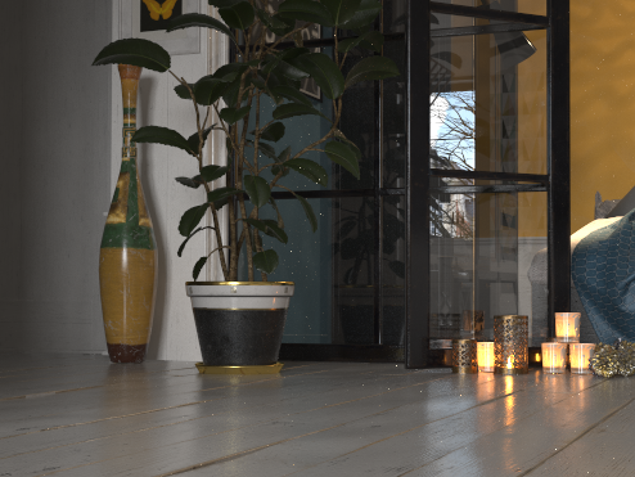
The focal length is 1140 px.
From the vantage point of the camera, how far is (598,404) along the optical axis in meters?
2.59

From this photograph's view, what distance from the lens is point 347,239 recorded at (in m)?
4.29

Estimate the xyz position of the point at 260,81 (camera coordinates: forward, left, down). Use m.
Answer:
(3.64, 0.18, -0.50)

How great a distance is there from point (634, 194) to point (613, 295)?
1488 millimetres

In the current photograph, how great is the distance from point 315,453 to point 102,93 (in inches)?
134

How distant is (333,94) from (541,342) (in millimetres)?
1118

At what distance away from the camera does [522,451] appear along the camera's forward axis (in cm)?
182

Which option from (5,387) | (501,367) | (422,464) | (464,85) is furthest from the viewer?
(464,85)

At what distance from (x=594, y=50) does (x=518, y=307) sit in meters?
3.17

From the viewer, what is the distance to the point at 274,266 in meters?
3.65

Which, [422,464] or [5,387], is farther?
[5,387]

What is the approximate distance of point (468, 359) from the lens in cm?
378

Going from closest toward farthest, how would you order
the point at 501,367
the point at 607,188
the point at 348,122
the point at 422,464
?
the point at 422,464 → the point at 501,367 → the point at 348,122 → the point at 607,188

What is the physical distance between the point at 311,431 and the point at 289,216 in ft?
7.60

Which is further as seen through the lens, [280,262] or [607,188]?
[607,188]

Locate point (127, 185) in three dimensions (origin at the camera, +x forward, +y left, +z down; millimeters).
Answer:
(4209, 693, -192)

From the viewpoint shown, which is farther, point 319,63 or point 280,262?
point 280,262

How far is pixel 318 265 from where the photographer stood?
433 cm

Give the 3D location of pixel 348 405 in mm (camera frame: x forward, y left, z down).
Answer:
(2600, -73, 383)

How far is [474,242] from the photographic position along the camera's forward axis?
12.5 ft

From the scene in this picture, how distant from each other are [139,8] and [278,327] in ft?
5.10

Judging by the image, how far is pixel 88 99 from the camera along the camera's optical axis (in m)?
5.03

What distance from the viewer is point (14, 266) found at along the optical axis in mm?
5137
